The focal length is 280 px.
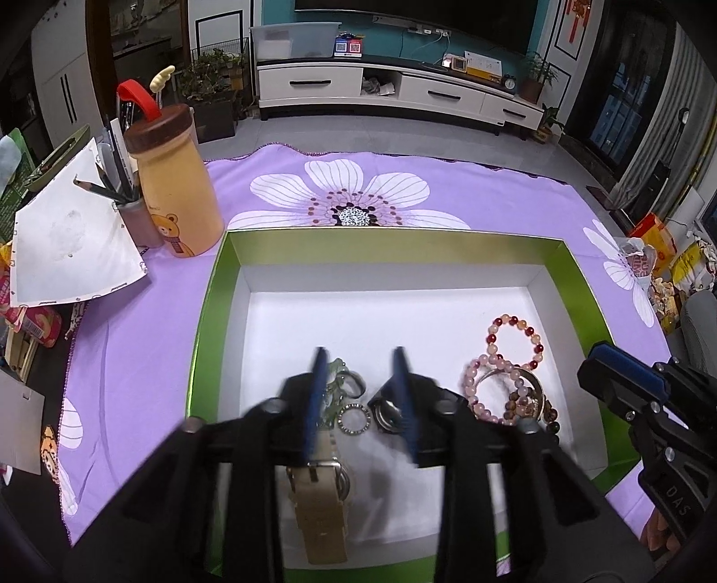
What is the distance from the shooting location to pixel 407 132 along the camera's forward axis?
144.3 centimetres

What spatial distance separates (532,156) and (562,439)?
211.2 centimetres

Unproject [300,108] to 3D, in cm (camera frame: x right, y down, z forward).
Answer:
(-35.8, -107.2, 141.2)

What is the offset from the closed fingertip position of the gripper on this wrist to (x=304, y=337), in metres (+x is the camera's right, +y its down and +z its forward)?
(-0.041, 0.005, 0.073)

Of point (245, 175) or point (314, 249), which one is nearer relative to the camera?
point (314, 249)

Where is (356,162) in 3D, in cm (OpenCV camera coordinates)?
(-0.3, -16.9, 35.8)

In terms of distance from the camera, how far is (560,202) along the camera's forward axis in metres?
0.380

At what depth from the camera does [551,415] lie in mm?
169

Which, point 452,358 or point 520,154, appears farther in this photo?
point 520,154

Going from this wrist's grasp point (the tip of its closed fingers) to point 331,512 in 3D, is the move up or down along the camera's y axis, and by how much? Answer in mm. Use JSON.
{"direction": "down", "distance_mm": 67}

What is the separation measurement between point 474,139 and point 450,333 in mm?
1808

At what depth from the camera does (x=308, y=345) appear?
20.0cm

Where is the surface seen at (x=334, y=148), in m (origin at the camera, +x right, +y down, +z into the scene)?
(-0.117, -0.677, 1.252)

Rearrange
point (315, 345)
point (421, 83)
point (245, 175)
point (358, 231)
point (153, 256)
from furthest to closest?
point (421, 83) > point (245, 175) > point (153, 256) > point (315, 345) > point (358, 231)

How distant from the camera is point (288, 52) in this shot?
1095 millimetres

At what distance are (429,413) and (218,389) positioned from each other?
0.398 ft

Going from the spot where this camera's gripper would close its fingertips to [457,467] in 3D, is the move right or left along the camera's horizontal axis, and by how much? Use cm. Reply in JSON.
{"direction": "right", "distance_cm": 2.4}

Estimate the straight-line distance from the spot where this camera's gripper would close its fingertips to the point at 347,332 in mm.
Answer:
80

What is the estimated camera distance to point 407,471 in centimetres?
15.2

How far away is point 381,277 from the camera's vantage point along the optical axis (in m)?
0.217

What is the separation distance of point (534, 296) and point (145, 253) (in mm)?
414

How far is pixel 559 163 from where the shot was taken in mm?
1667

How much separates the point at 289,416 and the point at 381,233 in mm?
131

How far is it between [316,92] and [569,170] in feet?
6.614

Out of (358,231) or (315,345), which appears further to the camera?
(315,345)

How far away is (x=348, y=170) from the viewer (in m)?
0.344

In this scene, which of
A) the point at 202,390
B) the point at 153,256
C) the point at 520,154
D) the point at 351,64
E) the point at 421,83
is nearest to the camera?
the point at 202,390
